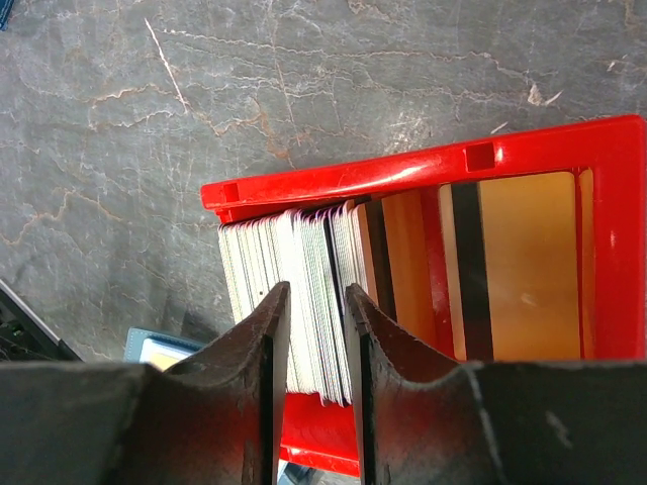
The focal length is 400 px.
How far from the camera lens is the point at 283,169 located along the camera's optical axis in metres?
0.231

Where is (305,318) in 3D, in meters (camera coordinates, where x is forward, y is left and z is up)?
(0.174, 0.007, -0.033)

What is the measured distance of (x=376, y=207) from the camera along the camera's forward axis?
0.153 meters

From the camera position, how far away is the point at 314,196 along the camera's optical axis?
13.4 centimetres

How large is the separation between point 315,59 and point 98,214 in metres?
0.236

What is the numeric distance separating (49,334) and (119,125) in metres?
0.278

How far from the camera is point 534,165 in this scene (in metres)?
0.098

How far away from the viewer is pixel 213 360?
7.9 cm

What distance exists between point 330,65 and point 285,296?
0.428 feet

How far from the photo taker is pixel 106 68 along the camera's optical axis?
0.288m

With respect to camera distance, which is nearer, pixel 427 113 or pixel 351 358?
pixel 351 358

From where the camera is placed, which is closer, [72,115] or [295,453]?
[295,453]

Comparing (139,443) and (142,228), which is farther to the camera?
(142,228)

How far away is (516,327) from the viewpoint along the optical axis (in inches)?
5.47

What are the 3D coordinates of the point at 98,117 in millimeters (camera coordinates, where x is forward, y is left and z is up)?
(305, 173, 98)

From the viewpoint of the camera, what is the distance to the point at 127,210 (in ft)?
1.024

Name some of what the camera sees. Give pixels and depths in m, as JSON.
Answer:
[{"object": "tan card", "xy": [526, 263], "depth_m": 0.131}, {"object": "red bin", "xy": [404, 172], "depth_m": 0.115}]

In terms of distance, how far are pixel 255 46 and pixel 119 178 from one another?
0.524 ft
